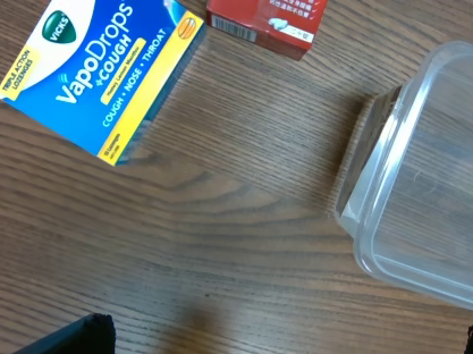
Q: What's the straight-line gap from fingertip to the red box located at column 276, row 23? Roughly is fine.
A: Around 21 cm to the red box located at column 276, row 23.
